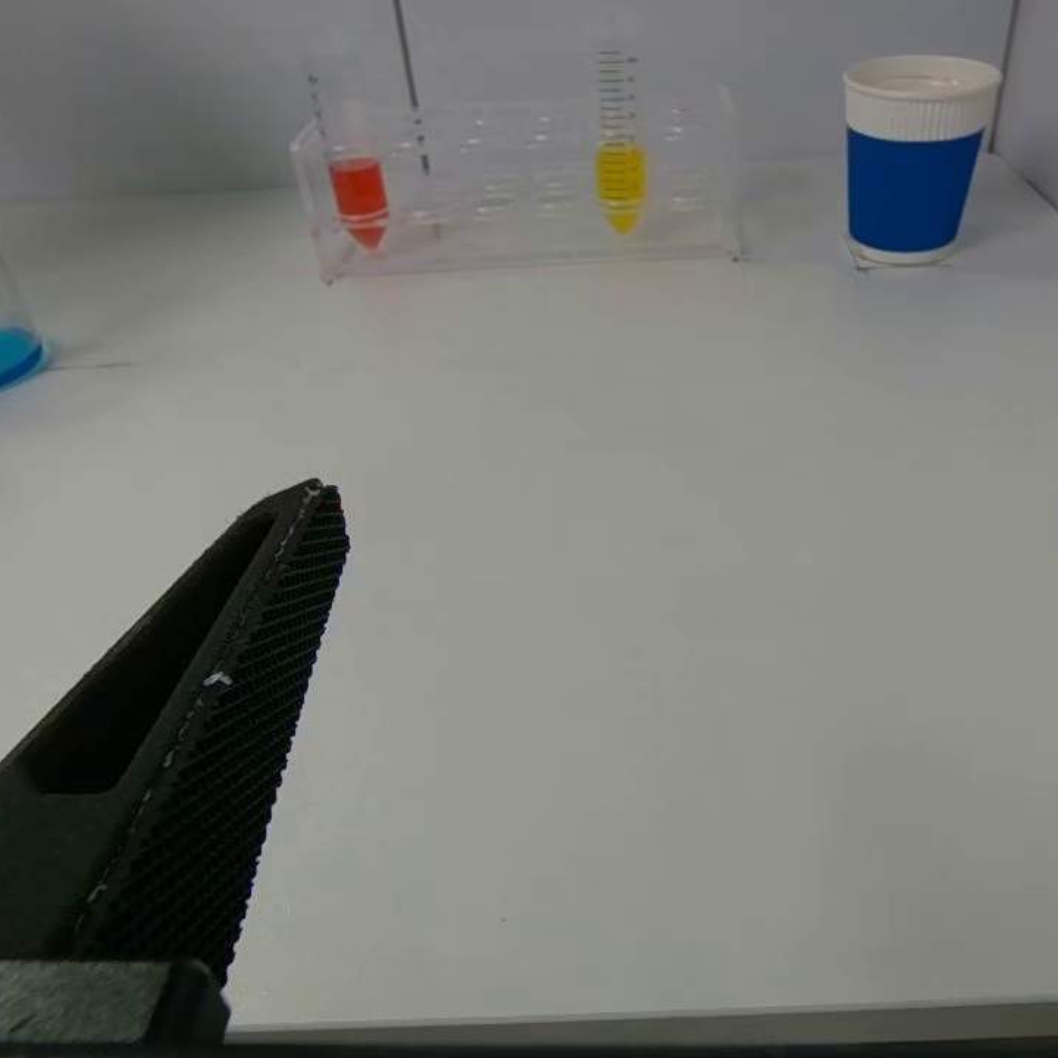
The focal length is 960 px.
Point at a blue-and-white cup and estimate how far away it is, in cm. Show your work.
Location: (922, 97)
Endpoints: (848, 160), (976, 160)
Size in pixels = 976 - 848 = 128 px
Physical size: about 6.4 cm
Depth = focal length * physical size / size in pixels = 960 * 6.4 / 128 = 48.0 cm
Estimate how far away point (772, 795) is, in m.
0.26
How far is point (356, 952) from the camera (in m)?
0.23
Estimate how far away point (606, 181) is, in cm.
52.1
